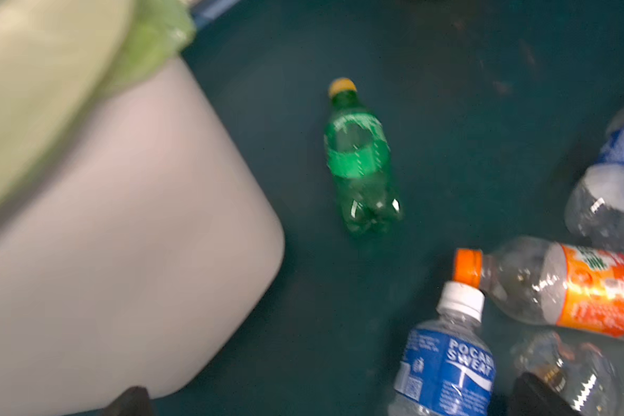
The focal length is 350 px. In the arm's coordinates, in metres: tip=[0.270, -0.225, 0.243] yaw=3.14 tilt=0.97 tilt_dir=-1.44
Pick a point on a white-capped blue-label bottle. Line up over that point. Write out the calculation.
White-capped blue-label bottle: pixel (444, 381)
Going straight down, the gripper lands at: (375, 397)
Error right in the image ~ 0.051 m
Error up in the image ~ 0.008 m
Image right, in the arm's axes = (cos(yaw), sin(yaw)) = (cos(3.14), sin(3.14)) = (-1.000, 0.002)
Image up, in the arm's axes = (-sin(yaw), cos(yaw)) = (-0.002, -1.000)
Move = error right * image right + error up * image up = 0.051 * (-1.000, 0.002) + 0.008 * (-0.002, -1.000) = (-0.051, -0.008) m
Target = tip + move = (0.270, -0.225) + (-0.051, -0.008) = (0.219, -0.233) m
Length of the move = sqrt((-0.051)**2 + (-0.008)**2) = 0.052 m
Lined up already (within 0.02 m)? 0.052 >= 0.02, so no
